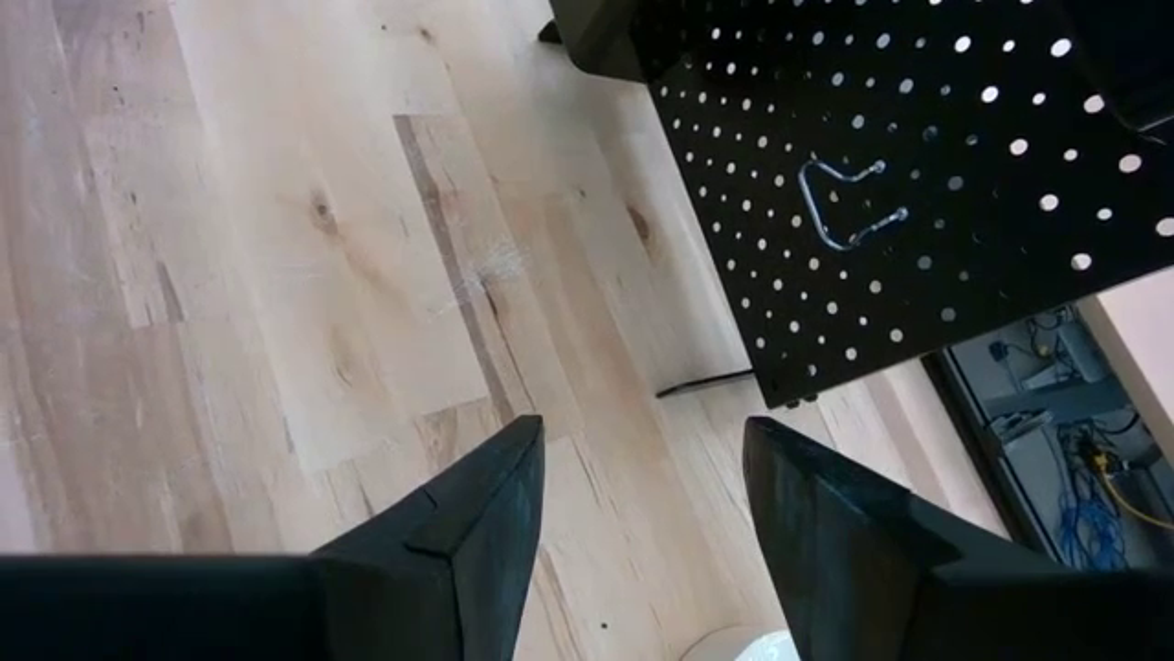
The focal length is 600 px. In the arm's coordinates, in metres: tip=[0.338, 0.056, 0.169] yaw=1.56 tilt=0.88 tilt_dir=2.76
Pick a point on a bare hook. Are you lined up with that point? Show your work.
Bare hook: pixel (846, 199)
Where the gripper would land if lowered vertically: (450, 541)
Error right in the image ≈ 0.157 m
Error up in the image ≈ 0.157 m
Image right, in the arm's axes = (cos(yaw), sin(yaw)) = (cos(1.56), sin(1.56)) = (0.011, 1.000)
Image up, in the arm's axes = (-sin(yaw), cos(yaw)) = (-1.000, 0.011)
Move = error right × image right + error up × image up = 0.157 × (0.011, 1.000) + 0.157 × (-1.000, 0.011) = (-0.155, 0.159) m
Target = tip + move = (0.338, 0.056) + (-0.155, 0.159) = (0.183, 0.215) m
Distance to move = √((-0.155)² + 0.159²) = 0.222 m
Lined up (within 0.02 m)? 0.222 ≥ 0.02, so no
